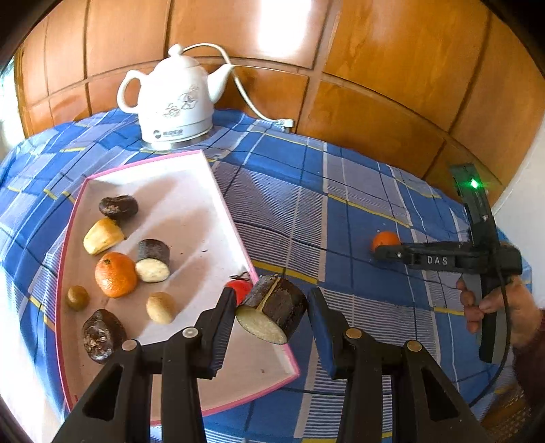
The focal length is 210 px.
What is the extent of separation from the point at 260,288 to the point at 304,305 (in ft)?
0.087

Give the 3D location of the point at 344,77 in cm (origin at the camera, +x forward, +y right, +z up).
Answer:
(34.1, 16.3, 35.5)

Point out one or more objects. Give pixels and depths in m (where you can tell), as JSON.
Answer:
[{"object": "small red fruit", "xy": [240, 288]}, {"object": "white ceramic kettle", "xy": [173, 102], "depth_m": 0.262}, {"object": "plug", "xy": [284, 123], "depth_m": 0.429}, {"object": "pink-rimmed tray", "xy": [146, 163], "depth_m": 0.246}]

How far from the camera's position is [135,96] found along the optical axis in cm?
42.4

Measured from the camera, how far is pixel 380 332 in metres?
0.182

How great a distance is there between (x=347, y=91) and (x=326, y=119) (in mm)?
92

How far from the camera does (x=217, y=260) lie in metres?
0.198

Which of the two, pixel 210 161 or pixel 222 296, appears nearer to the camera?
pixel 222 296

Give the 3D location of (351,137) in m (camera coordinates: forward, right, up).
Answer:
(0.450, 0.198, 0.249)

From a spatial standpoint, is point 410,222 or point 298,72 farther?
point 298,72

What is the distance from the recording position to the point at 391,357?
0.209ft

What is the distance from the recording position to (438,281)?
24.5 cm

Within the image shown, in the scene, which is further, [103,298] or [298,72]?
[298,72]

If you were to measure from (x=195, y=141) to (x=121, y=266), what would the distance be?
11.28 inches

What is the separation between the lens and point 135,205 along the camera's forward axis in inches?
7.78

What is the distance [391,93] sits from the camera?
1.101 feet

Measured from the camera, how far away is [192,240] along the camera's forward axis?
207mm

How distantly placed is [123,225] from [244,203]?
15.4 cm
